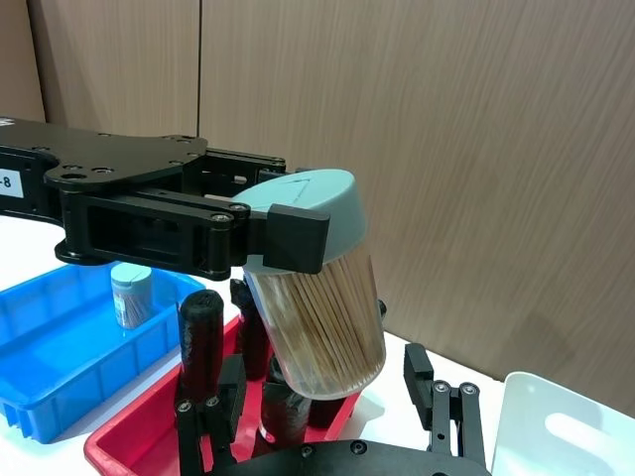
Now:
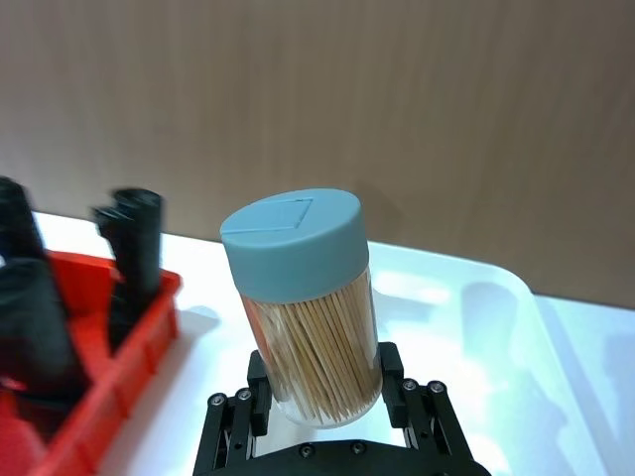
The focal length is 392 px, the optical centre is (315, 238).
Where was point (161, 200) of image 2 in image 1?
[384, 306]
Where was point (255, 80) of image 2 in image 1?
[461, 208]
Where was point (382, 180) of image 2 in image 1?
[561, 317]
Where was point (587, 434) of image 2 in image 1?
out of view
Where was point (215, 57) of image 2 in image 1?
[431, 183]
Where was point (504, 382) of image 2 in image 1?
out of view
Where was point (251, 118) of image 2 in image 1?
[447, 236]
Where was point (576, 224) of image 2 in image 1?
out of view
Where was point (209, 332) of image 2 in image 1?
[377, 418]
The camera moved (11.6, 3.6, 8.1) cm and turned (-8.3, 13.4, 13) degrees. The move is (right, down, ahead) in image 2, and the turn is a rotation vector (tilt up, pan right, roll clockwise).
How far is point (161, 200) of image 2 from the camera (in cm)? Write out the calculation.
Same point in image 1: (384, 306)
Lens distortion: small
With the camera's turn undone = (384, 306) rotated by (8.3, -13.4, -13) degrees = (299, 242)
Parallax in x = 299 - 161 = 138 px
Pixels from centre = 299 - 315 = -16 px
Depth = (focal length * move right - pixels from centre * move ahead) / parallax = (392 * 11.6 - (-16) * 8.1) / 138 = (4547.2 - (-129.6)) / 138 = 4676.8 / 138 = 33.9 cm
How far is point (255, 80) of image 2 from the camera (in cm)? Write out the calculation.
Same point in image 1: (461, 208)
Lens distortion: small
With the camera's turn undone = (461, 208) rotated by (8.3, -13.4, -13) degrees = (350, 132)
Parallax in x = 350 - 255 = 95 px
Pixels from centre = 350 - 315 = 35 px
Depth = (focal length * move right - pixels from centre * move ahead) / parallax = (392 * 11.6 - 35 * 8.1) / 95 = (4547.2 - 283.5) / 95 = 4263.7 / 95 = 44.9 cm
